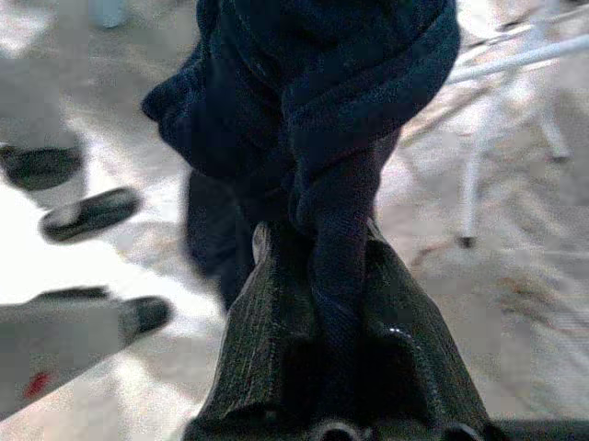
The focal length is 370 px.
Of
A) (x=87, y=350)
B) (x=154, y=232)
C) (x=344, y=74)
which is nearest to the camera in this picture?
(x=344, y=74)

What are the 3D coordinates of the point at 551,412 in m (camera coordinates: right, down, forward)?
(0.618, 0.471, 0.892)

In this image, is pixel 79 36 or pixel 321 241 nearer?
pixel 321 241

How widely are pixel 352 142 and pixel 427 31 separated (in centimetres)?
2.2

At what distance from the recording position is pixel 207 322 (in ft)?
2.453

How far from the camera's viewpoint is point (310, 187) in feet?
0.216

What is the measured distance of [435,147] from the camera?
1.015 m

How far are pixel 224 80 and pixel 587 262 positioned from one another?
126.6 cm

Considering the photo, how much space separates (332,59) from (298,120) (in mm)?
12

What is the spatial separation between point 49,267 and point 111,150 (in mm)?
272

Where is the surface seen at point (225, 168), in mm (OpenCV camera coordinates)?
(-19, -13, 104)

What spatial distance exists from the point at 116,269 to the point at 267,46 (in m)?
0.761

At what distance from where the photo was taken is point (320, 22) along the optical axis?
62mm

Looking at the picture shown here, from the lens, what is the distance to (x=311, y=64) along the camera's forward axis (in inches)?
2.55

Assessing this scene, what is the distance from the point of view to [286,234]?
0.074 meters

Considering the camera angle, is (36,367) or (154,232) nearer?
(36,367)

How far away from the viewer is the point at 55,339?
0.287m

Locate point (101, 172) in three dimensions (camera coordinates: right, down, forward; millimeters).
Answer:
(-407, -94, 787)

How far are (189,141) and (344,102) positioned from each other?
0.059 meters

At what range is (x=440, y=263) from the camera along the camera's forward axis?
3.023ft

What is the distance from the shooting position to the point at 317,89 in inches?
2.50

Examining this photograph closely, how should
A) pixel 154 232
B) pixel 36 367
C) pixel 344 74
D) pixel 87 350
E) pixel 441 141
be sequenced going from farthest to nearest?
pixel 441 141 → pixel 154 232 → pixel 87 350 → pixel 36 367 → pixel 344 74
